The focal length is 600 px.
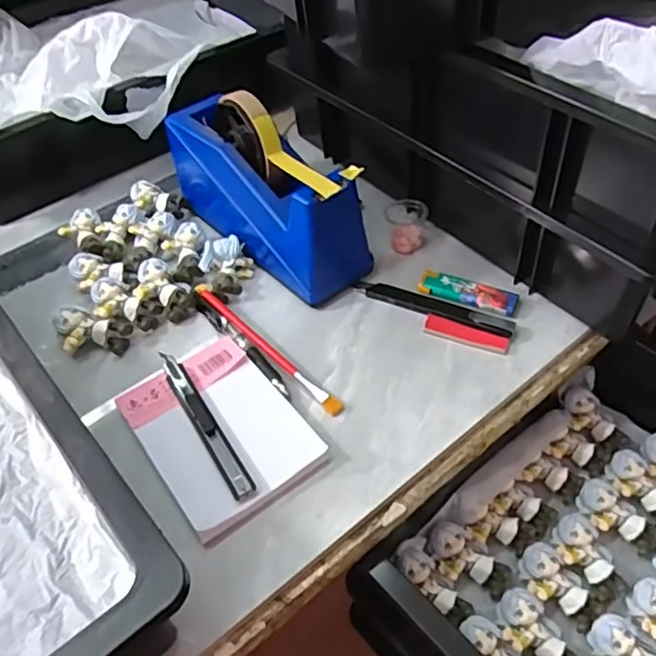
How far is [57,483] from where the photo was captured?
0.40m

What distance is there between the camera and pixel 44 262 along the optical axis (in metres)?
0.57

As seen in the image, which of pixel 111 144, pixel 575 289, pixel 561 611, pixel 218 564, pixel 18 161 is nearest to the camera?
pixel 218 564

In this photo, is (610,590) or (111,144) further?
(111,144)

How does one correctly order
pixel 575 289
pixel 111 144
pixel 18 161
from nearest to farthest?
1. pixel 575 289
2. pixel 18 161
3. pixel 111 144

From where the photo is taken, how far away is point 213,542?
1.198ft

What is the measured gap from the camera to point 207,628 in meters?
0.33

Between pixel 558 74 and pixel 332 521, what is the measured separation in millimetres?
301

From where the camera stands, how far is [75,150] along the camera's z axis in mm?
698

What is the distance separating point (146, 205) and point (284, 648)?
2.190ft

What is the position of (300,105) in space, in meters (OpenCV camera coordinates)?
(-0.029, -0.240, 0.650)

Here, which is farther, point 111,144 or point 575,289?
point 111,144

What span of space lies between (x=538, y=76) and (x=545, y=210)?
0.09m

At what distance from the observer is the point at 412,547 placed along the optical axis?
451 mm

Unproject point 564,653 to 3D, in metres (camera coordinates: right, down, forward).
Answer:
(0.160, 0.220, 0.408)

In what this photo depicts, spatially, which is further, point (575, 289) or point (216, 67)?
point (216, 67)

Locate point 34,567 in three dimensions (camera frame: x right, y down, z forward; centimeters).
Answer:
(-17.4, 14.2, 35.9)

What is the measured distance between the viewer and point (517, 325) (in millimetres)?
462

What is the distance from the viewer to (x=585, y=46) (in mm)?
326

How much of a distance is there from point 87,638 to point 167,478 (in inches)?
5.62

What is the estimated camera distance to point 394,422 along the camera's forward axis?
416 mm

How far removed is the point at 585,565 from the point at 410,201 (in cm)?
31.7

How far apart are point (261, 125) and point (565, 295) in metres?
0.27
